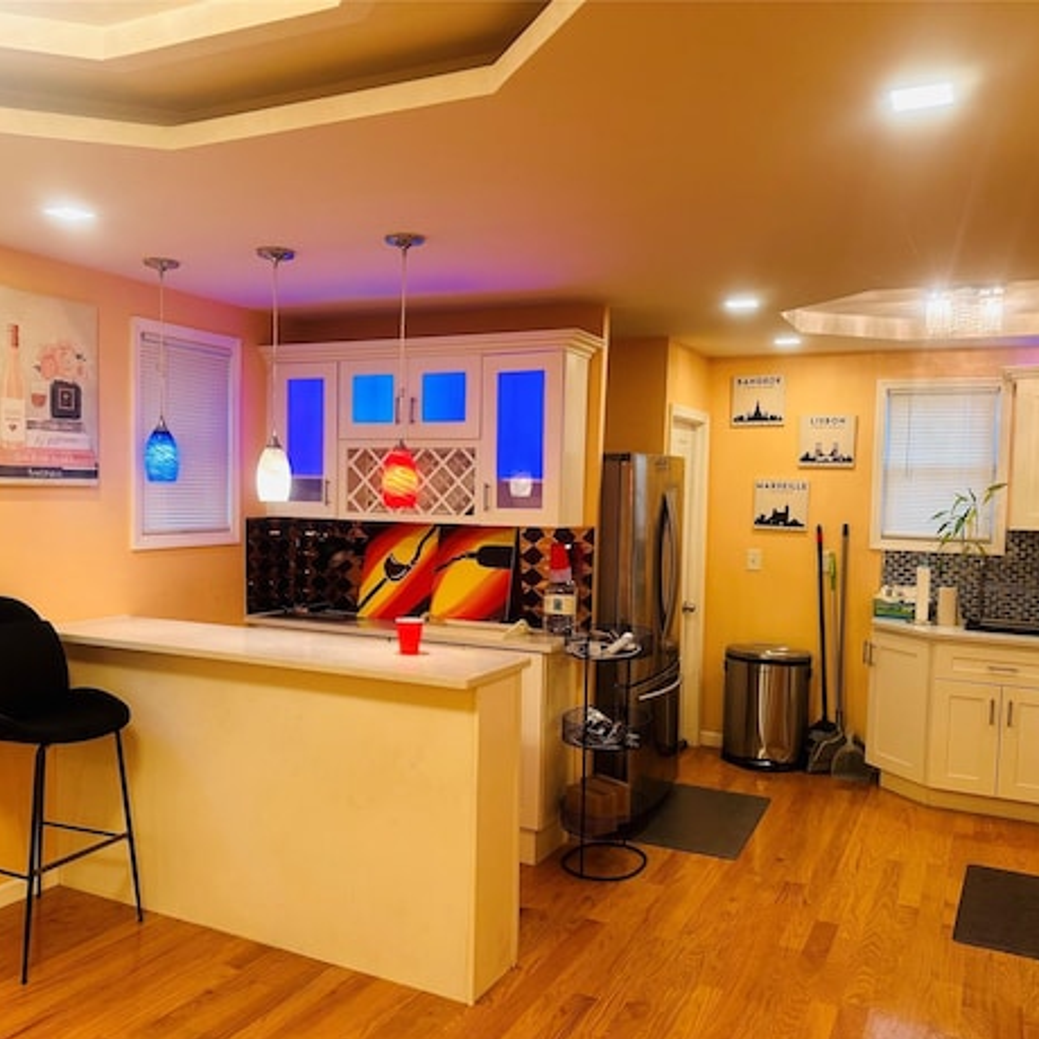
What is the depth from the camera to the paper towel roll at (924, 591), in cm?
511.3
